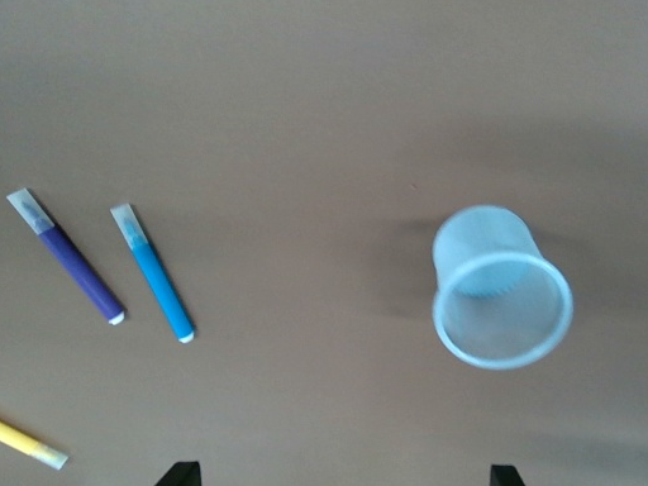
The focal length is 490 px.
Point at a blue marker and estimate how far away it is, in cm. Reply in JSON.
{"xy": [146, 257], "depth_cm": 41.3}
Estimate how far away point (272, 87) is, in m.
0.351
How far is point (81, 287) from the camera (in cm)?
42.7
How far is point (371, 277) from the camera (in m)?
0.424
